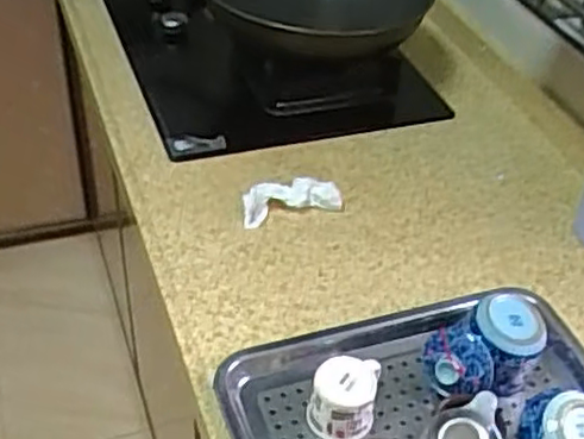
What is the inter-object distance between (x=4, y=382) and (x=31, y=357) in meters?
0.076

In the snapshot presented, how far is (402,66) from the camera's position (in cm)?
113.9

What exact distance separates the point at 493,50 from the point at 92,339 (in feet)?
3.596

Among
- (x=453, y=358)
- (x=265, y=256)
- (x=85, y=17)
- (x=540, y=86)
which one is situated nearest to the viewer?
(x=453, y=358)

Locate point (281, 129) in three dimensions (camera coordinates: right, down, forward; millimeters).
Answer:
(-15, -128, 1144)

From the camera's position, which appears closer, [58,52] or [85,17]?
[85,17]

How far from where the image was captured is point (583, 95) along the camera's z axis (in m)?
1.019

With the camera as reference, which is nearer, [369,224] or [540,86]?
[369,224]

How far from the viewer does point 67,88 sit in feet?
5.874

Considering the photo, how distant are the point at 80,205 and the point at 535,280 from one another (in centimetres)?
132.2

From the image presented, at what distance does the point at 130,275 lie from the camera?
191.9cm

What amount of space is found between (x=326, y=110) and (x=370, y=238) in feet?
0.838

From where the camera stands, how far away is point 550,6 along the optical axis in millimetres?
960

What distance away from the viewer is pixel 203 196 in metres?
1.002

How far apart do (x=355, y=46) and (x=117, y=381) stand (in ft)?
3.355

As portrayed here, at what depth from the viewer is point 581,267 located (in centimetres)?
92.3

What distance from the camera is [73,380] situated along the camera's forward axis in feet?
5.712

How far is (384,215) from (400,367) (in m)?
0.253

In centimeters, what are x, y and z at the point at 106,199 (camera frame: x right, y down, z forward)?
(-43.6, -4.7, 193.3)

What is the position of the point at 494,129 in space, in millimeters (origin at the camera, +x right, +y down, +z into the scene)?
(282, -126, 1107)

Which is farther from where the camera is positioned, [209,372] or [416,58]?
[416,58]

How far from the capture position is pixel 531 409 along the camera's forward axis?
2.229ft

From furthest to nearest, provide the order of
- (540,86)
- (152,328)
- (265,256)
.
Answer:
(152,328) → (540,86) → (265,256)
